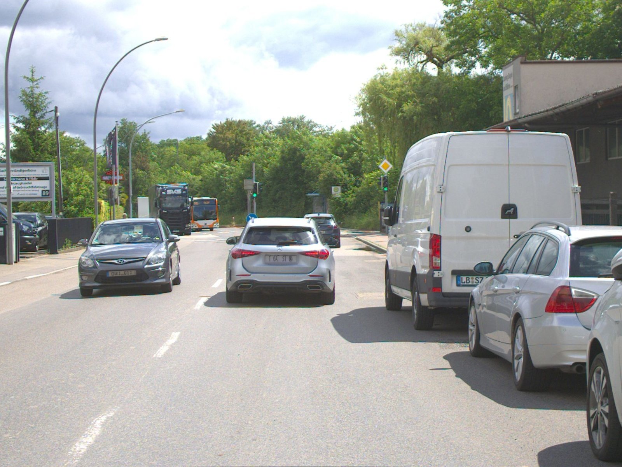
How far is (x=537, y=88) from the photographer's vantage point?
205 feet

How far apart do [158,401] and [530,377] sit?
3.12 metres

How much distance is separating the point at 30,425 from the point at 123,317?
978 cm

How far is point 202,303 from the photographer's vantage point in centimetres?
2187

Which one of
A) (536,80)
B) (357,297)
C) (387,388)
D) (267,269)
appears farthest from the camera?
(536,80)

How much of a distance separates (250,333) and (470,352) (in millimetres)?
3150

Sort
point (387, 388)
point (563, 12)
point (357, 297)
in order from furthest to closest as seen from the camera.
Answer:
point (563, 12) > point (357, 297) > point (387, 388)

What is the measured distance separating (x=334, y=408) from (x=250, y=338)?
5.67m

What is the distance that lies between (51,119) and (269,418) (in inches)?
2504

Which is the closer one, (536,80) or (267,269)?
(267,269)

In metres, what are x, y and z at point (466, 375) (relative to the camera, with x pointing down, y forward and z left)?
(1.32, 12.49, -1.46)

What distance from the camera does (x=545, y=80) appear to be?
62453 millimetres

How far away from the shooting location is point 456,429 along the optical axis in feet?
31.5

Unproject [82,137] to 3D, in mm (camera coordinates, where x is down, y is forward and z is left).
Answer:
(-5247, 72916, 12540)

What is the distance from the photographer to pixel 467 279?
52.6 feet

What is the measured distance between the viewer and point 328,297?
2099 centimetres

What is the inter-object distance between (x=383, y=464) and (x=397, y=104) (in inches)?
2698

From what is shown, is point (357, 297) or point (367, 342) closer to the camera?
point (367, 342)

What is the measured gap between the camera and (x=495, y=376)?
12545 mm

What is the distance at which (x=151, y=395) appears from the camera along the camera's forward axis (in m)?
11.0

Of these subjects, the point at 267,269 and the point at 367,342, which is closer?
the point at 367,342

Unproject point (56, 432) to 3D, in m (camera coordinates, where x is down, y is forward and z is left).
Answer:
(1.36, 9.15, 1.75)

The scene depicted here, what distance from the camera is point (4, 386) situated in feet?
38.7
